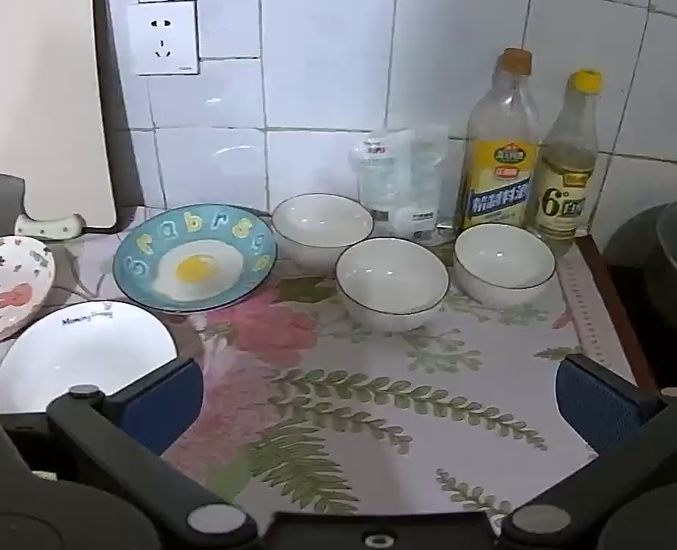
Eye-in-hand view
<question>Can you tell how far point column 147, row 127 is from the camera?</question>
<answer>Approximately 69.2 cm</answer>
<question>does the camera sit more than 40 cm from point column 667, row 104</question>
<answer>Yep</answer>
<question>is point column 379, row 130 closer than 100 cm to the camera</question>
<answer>Yep</answer>
